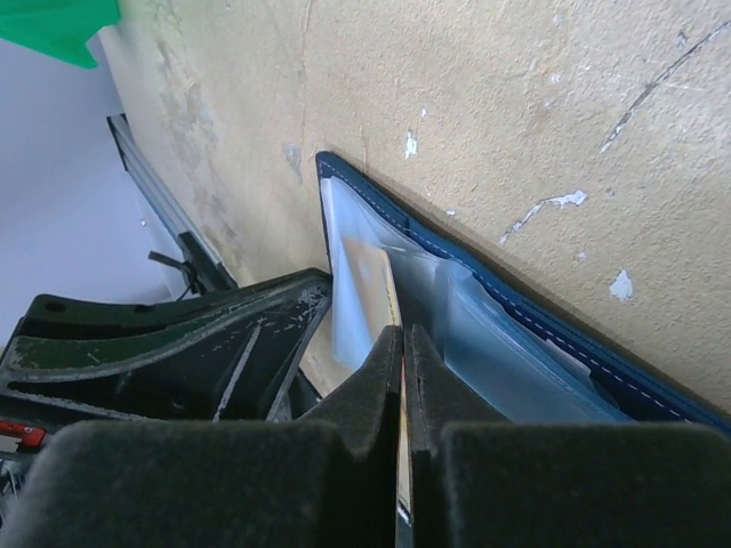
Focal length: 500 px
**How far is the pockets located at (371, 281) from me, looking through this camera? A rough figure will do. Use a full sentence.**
Seen from the camera, the pockets located at (371, 281) lies at a depth of 18 centimetres.

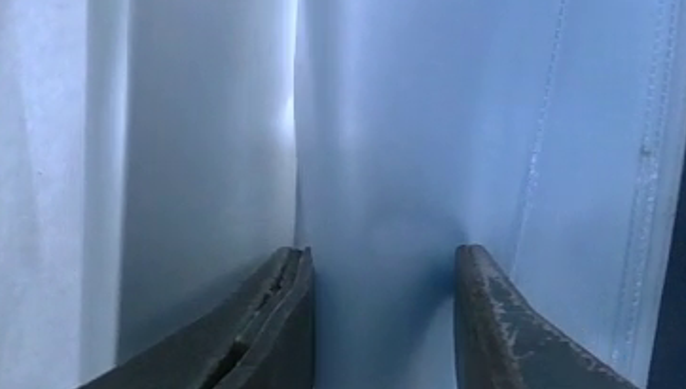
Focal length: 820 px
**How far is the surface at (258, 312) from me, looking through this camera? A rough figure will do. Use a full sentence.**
Seen from the camera, the surface at (258, 312) lies at a depth of 11 centimetres.

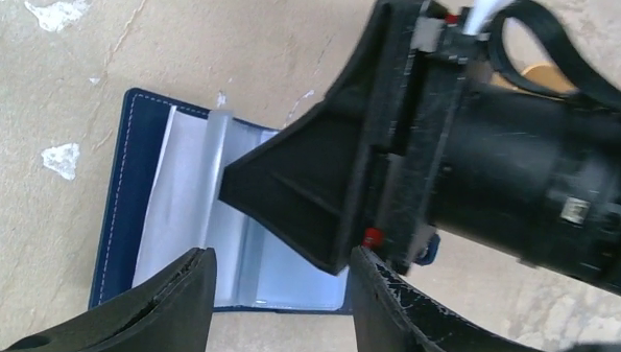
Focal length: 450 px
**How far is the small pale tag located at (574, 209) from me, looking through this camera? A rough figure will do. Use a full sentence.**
Seen from the camera, the small pale tag located at (574, 209) lies at a depth of 13 centimetres.

